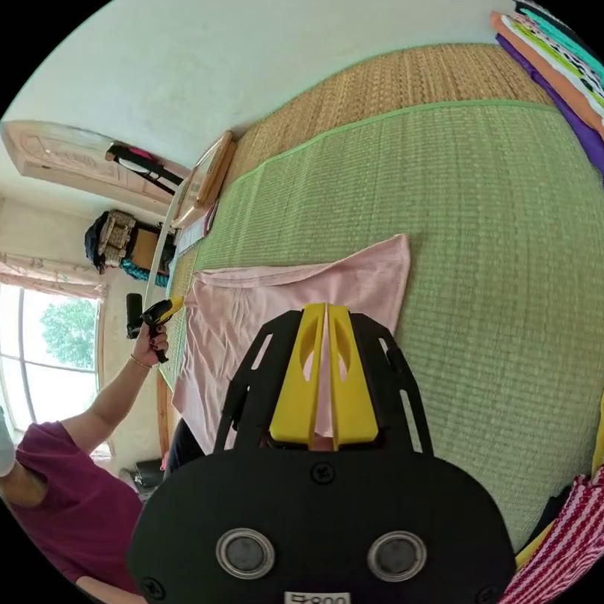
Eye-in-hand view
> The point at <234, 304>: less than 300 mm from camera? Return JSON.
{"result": false}
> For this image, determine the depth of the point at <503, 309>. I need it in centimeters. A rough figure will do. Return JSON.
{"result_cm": 15}
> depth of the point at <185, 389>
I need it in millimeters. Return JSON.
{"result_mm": 603}
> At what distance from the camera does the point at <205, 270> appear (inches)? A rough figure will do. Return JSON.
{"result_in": 25}
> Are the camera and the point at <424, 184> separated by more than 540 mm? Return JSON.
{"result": false}
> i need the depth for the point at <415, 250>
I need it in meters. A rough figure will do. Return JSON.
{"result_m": 0.22}
